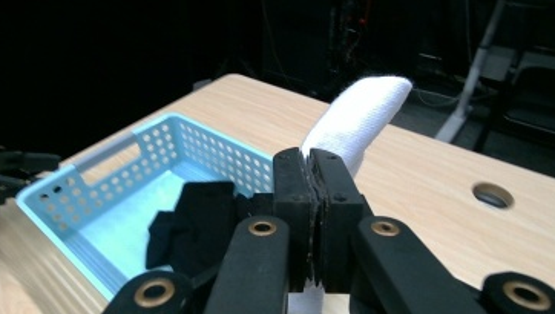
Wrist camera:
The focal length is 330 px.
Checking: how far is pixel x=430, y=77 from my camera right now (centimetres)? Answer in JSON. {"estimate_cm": 203.5}
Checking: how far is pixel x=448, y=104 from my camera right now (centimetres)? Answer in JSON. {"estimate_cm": 182.0}
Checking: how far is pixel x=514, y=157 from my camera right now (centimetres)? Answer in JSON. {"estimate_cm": 150.3}
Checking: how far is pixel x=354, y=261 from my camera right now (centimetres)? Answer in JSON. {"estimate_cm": 7.6}
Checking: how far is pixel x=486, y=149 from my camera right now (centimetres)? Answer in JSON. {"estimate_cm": 155.7}
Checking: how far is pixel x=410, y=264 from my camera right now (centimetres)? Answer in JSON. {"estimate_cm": 5.9}
